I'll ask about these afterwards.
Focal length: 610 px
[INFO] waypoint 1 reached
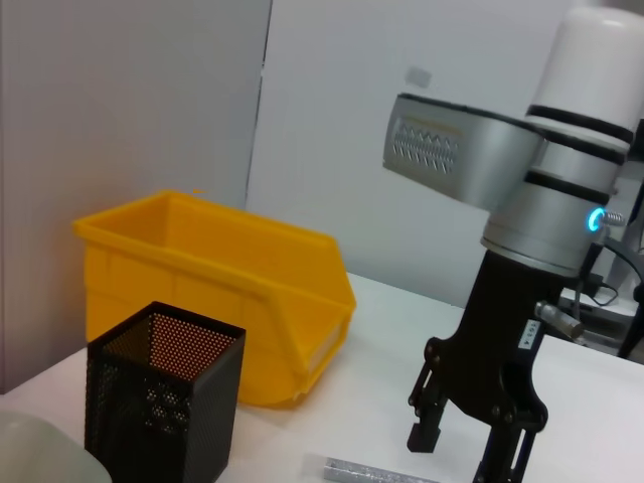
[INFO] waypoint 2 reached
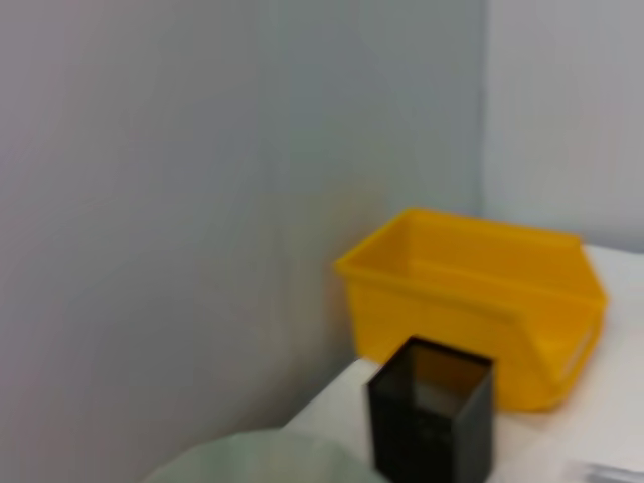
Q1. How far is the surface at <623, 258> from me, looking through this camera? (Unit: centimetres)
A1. 76.3

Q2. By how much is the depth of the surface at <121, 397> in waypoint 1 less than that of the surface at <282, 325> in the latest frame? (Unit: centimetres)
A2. 23.3

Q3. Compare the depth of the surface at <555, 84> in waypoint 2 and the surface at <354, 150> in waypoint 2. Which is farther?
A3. surface at <555, 84> in waypoint 2

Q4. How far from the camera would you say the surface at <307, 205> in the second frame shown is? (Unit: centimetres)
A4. 58.7

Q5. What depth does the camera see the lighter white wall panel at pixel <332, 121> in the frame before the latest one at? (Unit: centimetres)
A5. 80.9

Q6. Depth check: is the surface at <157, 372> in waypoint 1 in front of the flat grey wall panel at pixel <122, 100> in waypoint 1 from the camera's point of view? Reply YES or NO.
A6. YES

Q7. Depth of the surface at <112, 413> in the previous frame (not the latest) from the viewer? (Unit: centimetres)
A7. 36.8

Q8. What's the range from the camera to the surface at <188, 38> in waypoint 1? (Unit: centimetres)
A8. 63.3

